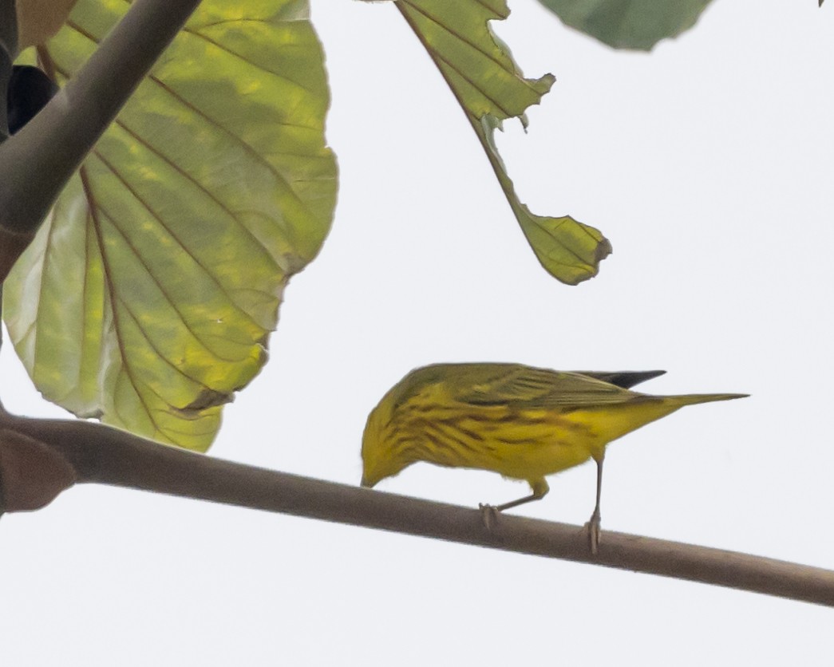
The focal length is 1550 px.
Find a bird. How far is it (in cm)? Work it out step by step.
Location: (511, 423)
Edge pixels: (365, 432), (745, 396)
Apparent span = √((745 - 365)² + (432 - 396)²) = 382 px
Real span ≈ 11.3 cm
Distance = focal length × real span / apparent span = 1550 × 11.3 / 382 = 45.9 cm
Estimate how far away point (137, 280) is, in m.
0.42
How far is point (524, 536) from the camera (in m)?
0.33
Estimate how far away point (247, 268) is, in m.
0.42
